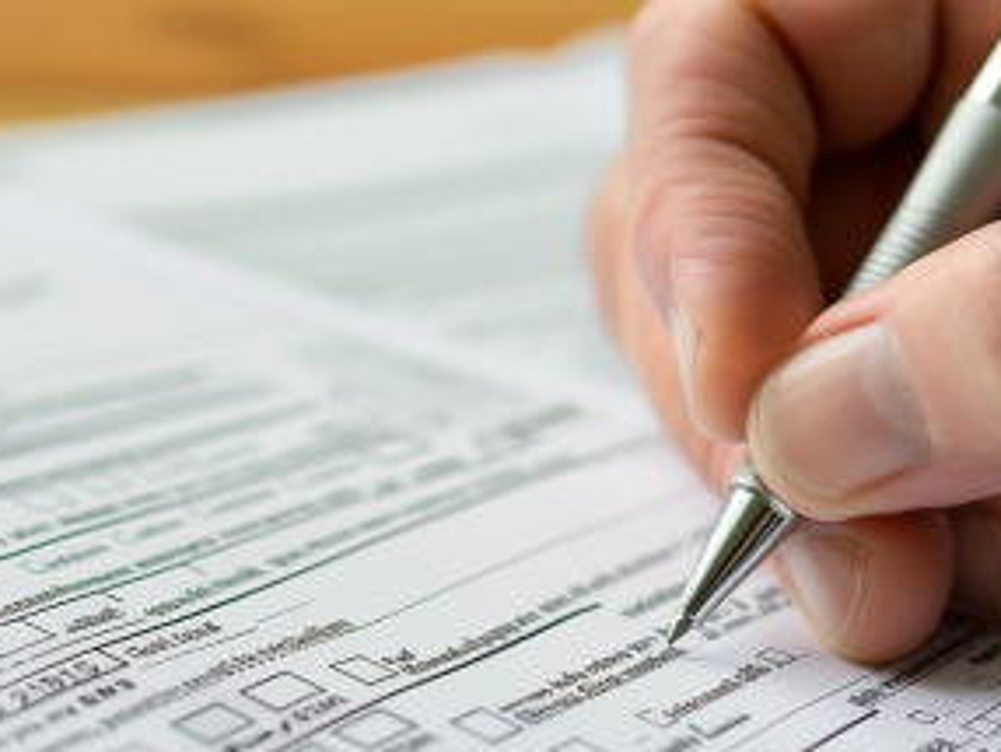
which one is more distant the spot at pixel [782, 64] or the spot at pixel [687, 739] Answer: The spot at pixel [782, 64]
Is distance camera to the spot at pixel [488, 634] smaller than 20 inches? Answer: Yes
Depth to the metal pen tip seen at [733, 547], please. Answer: 8.9 inches
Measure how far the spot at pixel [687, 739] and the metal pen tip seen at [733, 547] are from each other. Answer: 1.0 inches
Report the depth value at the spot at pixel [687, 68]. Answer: 10.4 inches
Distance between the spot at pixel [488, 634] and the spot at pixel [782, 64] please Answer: 3.2 inches
